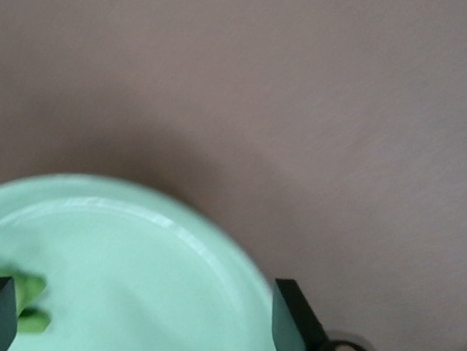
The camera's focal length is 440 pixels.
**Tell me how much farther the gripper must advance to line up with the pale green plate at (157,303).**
5.8 centimetres

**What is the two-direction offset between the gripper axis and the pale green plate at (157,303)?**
right by 0.3 centimetres, then down by 2.8 centimetres

